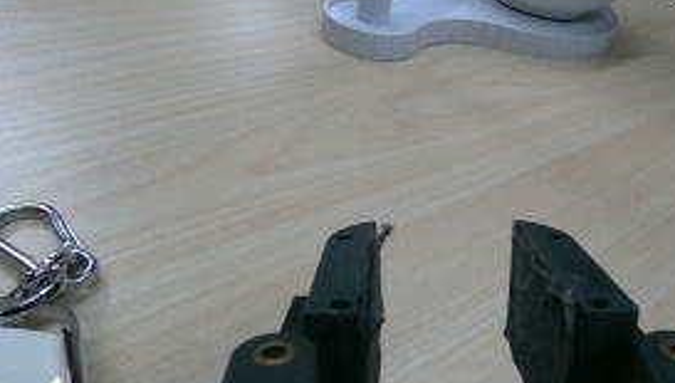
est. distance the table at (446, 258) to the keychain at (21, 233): 0.14m
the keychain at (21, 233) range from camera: 0.18m
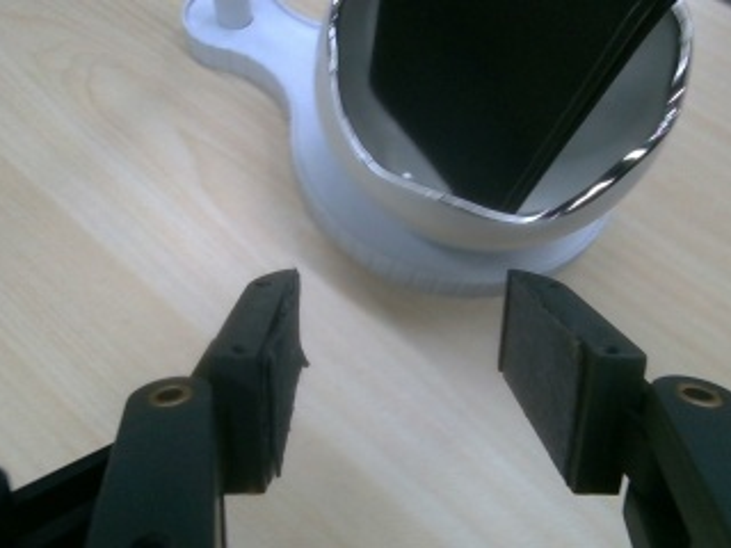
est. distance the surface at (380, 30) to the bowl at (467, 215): 0.09m
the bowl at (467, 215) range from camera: 0.17m
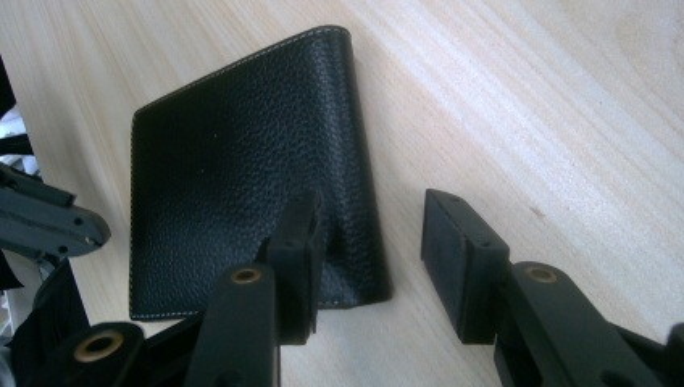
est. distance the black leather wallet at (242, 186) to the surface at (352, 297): 0.06m
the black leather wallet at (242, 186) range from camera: 0.13m
